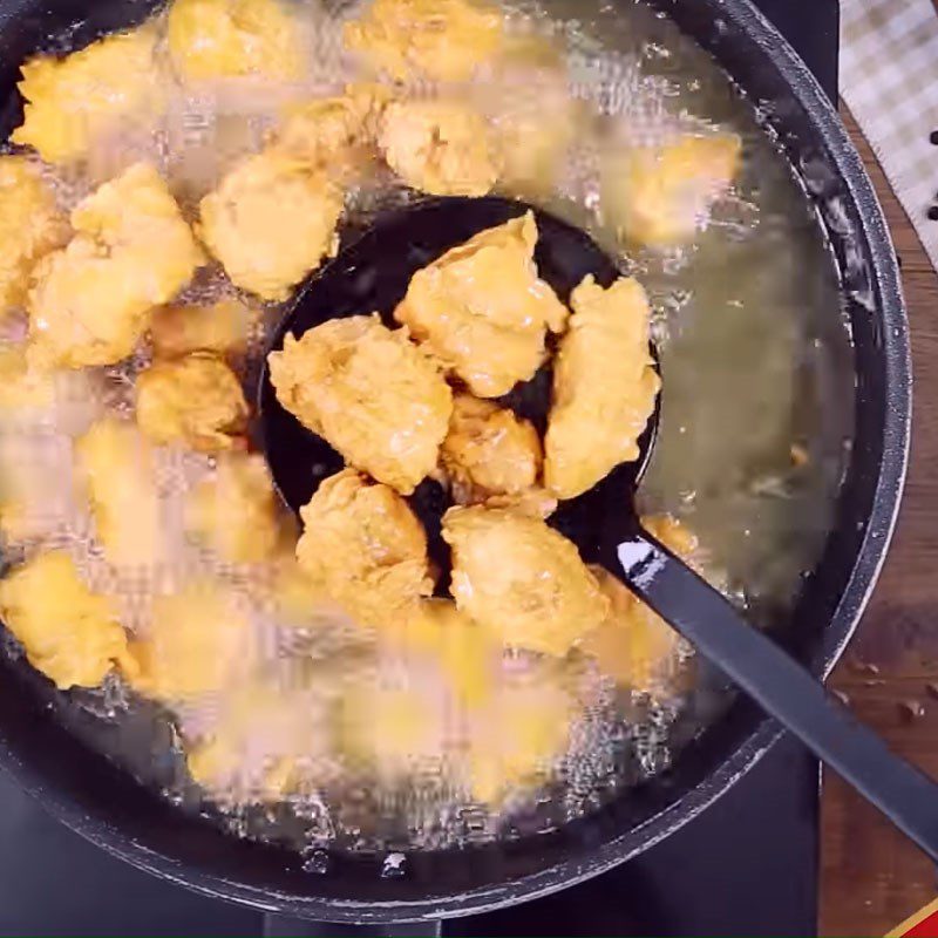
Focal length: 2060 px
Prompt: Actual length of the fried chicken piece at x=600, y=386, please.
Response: About 61mm

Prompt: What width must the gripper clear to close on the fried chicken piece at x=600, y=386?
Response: About 28mm

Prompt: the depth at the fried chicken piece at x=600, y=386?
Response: About 561mm

